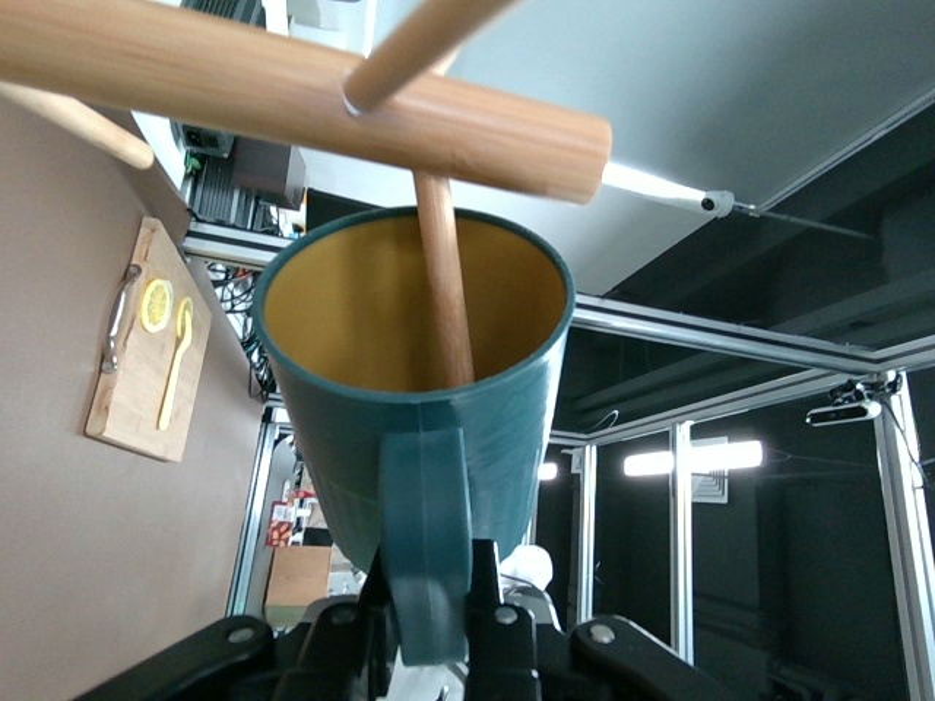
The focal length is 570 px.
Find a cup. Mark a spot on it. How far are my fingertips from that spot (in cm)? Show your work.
Where the fingertips would meet: pixel (436, 570), depth ≈ 16.4 cm
Cup: pixel (424, 468), depth ≈ 11.8 cm
Forward = object depth − fingertip depth = 11.8 − 16.4 = -4.6 cm
Right of the fingertips ≈ 0.0 cm
Down from the fingertips ≈ -3.9 cm
Straight-line distance = √(forward² + right² + down²) = √((-4.6)² + 0.0² + (-3.9)²) = 6.0 cm
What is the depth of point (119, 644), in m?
0.745
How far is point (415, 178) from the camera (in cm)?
15.1
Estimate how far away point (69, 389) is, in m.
0.502
